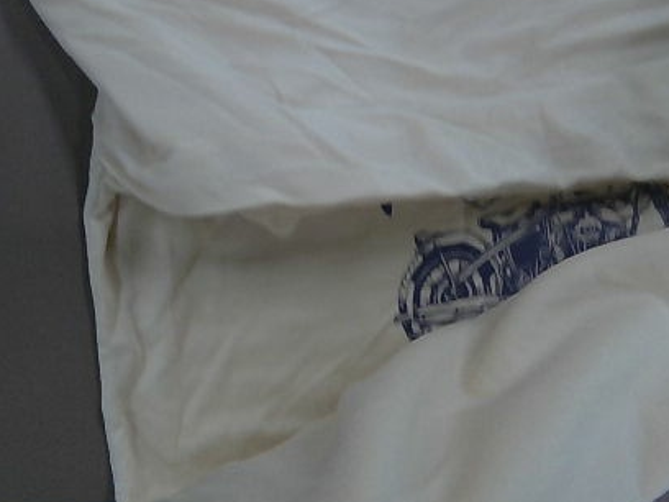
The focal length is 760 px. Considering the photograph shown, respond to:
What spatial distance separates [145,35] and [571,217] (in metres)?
0.20

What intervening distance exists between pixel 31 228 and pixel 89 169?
0.03 m

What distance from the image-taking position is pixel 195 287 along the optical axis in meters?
0.31

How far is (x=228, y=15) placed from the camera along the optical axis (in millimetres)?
303

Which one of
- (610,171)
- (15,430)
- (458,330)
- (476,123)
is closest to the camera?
(458,330)

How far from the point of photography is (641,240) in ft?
1.05

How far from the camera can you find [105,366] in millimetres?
301

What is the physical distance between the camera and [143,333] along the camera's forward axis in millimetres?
304

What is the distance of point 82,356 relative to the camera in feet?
1.00

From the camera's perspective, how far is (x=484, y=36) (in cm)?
32.8

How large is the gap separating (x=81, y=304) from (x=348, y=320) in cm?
11.0

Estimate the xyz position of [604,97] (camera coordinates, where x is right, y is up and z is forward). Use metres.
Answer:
(0.120, 0.068, 0.346)

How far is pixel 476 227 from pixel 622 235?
7.1 cm

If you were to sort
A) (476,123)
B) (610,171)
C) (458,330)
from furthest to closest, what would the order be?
(610,171)
(476,123)
(458,330)

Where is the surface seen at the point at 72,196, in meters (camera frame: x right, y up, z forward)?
(-0.104, 0.022, 0.298)

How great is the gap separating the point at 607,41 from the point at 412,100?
0.10 m

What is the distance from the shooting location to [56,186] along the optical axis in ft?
0.97

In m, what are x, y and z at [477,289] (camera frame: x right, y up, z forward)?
(0.062, -0.017, 0.337)

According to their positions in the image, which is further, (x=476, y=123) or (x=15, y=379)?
(x=476, y=123)

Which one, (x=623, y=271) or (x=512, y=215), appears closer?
(x=623, y=271)

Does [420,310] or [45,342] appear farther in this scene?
[420,310]

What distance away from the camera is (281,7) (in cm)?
30.6

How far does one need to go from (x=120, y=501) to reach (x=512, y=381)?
156 millimetres
